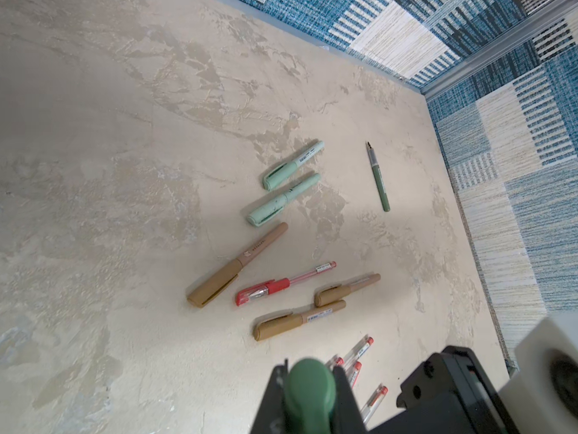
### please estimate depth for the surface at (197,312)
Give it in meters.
0.270 m

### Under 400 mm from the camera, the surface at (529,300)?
No

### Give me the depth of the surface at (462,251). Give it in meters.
0.668 m

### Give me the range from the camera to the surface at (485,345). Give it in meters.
0.616 m

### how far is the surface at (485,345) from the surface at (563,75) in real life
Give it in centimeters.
58.6 cm

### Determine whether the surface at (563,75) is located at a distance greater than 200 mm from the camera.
Yes

